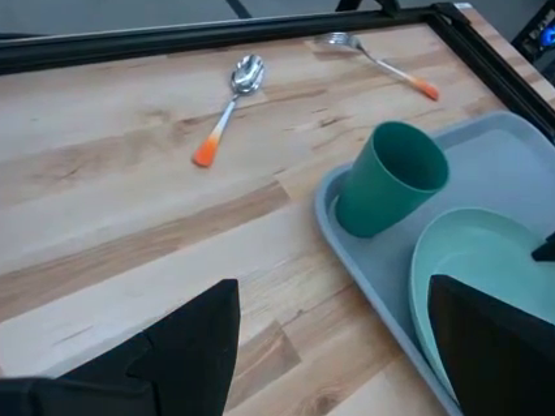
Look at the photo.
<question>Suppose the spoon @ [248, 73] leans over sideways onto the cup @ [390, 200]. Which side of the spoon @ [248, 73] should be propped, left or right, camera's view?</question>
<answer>Right.</answer>
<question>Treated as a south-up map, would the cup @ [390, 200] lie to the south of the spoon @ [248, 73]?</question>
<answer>No.</answer>
